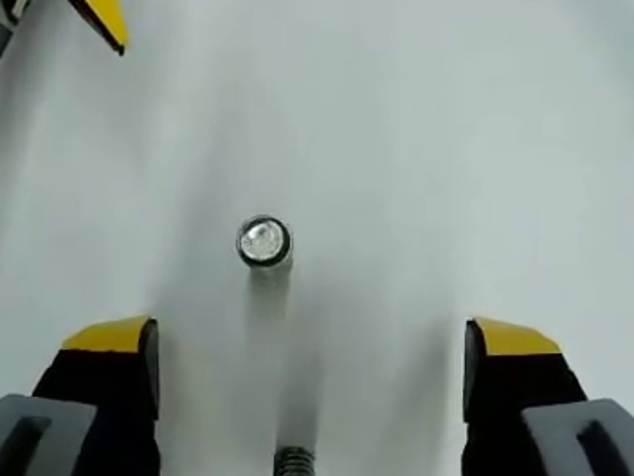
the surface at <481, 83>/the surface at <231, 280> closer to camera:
the surface at <231, 280>
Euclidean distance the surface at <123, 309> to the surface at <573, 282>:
21.1 centimeters
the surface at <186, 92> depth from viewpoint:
16.6 centimeters
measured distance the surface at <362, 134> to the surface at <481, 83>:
7.7 centimeters
